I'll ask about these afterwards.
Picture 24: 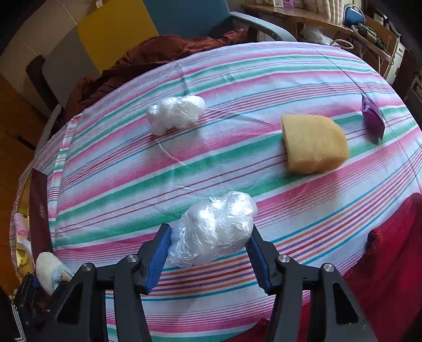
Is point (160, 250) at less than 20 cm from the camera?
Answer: Yes
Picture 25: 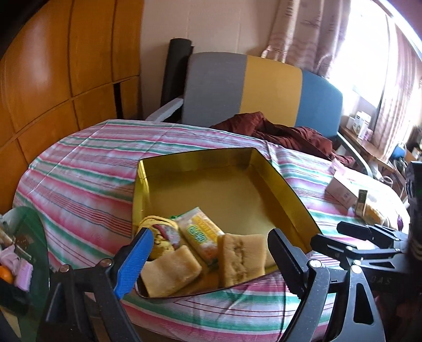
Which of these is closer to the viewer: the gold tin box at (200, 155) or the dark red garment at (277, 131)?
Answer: The gold tin box
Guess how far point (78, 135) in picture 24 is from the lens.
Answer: 27.1 cm
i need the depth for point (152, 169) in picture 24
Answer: 18.6 cm
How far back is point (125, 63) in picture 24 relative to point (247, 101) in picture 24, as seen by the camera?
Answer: 14.5 cm
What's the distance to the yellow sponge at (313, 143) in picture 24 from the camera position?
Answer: 11.4 cm
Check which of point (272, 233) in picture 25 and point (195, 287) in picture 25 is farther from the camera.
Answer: Point (195, 287) in picture 25
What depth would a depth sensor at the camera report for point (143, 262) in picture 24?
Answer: 7.3 cm
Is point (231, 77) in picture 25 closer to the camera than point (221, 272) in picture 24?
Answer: No
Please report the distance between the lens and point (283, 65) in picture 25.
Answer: 75.4 cm
